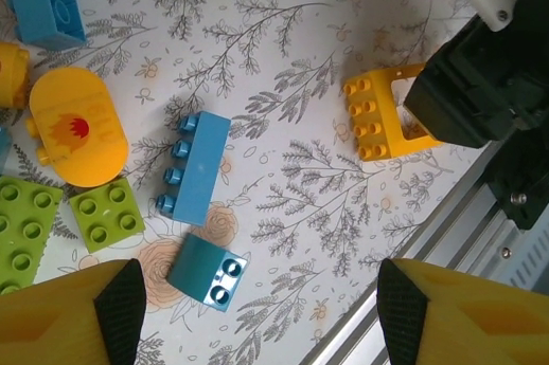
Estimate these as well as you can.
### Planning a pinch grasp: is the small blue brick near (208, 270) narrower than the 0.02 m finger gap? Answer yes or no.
no

